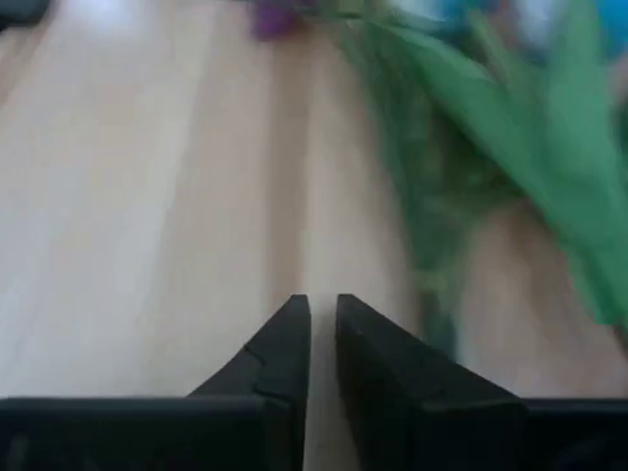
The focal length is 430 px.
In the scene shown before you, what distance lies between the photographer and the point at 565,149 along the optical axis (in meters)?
0.115

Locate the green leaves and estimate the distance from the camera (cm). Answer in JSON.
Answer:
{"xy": [516, 170], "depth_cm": 12.0}

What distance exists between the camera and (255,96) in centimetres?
15.2

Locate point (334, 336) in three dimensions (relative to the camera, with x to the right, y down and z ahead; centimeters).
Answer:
(0.5, 2.6, 10.7)

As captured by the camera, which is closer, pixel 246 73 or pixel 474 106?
pixel 474 106

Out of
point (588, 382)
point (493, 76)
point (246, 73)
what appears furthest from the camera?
point (246, 73)

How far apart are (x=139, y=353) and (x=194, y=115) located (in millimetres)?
85

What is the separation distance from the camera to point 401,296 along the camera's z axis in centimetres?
11.2

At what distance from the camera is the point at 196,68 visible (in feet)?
0.526

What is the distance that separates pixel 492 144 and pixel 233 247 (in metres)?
0.079

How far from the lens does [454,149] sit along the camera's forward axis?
0.432 feet

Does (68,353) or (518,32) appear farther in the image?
(518,32)

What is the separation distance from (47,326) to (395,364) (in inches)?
3.66

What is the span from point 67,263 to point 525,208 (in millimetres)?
133

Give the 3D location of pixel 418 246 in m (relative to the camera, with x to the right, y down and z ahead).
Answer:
(0.028, 0.003, 0.119)

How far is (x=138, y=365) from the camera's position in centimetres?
10.3

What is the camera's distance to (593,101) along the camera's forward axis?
0.119 m

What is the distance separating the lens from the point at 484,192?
0.126m
